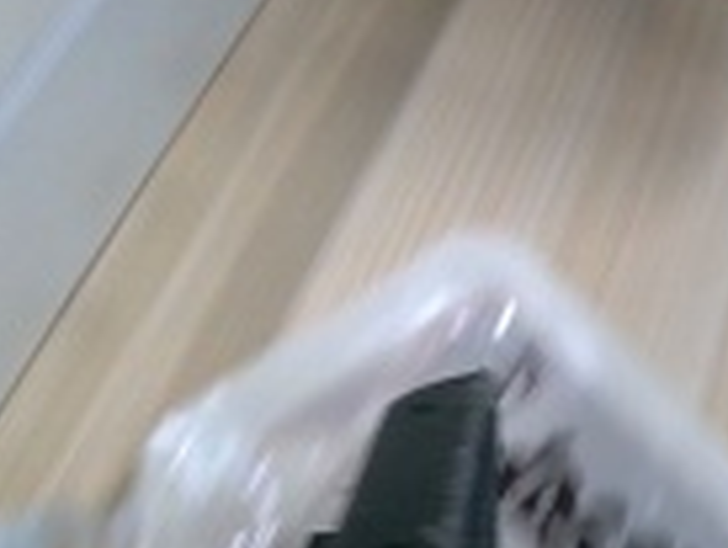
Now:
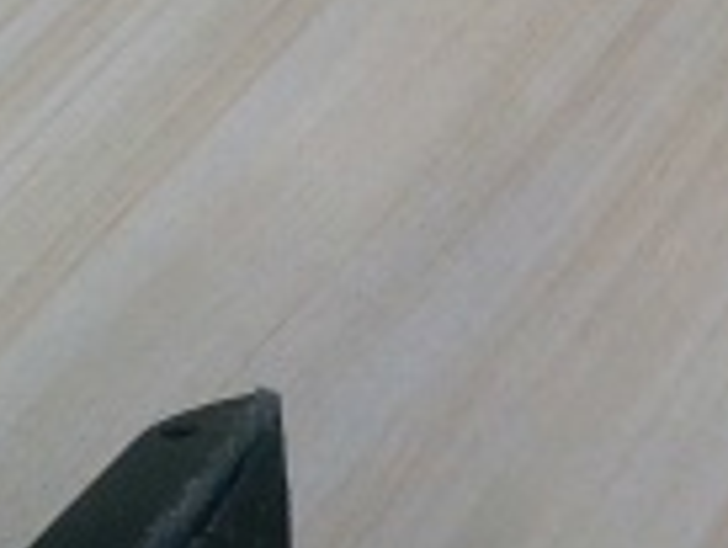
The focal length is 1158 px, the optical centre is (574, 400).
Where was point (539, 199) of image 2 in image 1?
out of view
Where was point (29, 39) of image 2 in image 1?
out of view
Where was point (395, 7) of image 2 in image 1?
out of view
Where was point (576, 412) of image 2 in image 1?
out of view
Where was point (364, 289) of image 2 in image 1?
out of view
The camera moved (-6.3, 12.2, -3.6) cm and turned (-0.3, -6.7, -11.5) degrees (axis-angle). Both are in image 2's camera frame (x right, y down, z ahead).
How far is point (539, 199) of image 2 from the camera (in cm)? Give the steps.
Same point in image 1: out of view, so can't triangulate
Depth by eye ≈ 15.4 cm
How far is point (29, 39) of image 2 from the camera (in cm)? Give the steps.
Same point in image 1: out of view, so can't triangulate
Depth by eye ≈ 15.5 cm
